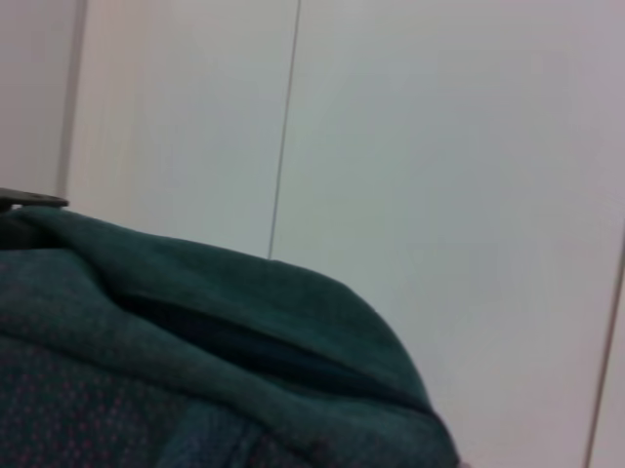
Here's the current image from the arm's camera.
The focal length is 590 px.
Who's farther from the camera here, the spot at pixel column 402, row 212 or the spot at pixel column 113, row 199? spot at pixel column 113, row 199
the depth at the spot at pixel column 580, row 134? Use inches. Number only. 14.7
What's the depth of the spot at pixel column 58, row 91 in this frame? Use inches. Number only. 40.9
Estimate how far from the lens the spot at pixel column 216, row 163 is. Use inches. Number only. 26.7
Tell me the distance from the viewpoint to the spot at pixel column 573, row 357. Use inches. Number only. 14.6
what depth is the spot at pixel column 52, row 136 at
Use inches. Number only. 41.1
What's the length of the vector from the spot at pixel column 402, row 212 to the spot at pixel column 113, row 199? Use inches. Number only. 21.6
